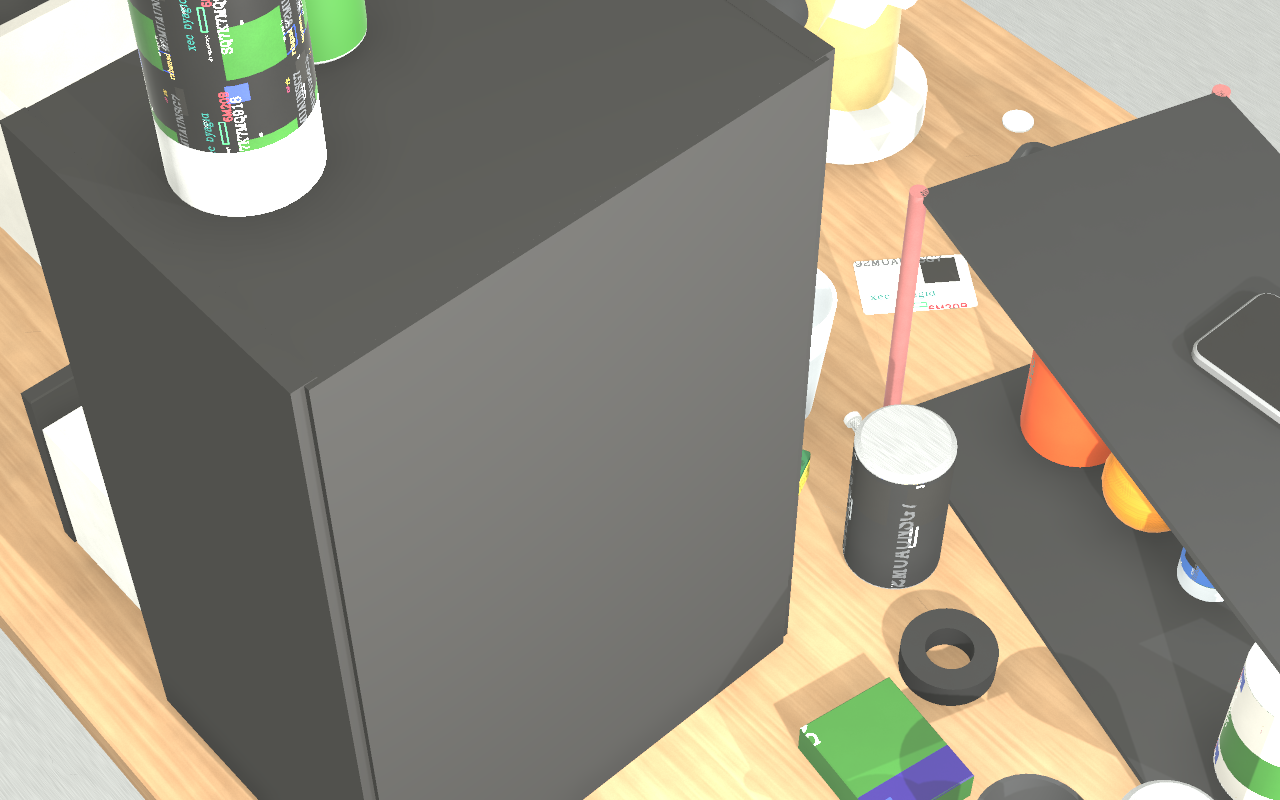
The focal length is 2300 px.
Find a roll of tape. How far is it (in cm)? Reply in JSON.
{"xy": [943, 679], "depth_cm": 147.4}
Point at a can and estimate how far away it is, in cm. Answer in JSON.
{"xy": [898, 495], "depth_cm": 146.1}
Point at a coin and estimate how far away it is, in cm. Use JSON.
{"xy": [1018, 121], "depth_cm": 183.8}
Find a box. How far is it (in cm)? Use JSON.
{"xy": [883, 750], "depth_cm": 143.2}
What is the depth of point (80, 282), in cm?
114.1
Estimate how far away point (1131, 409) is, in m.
1.35
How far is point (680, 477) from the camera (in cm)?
127.7
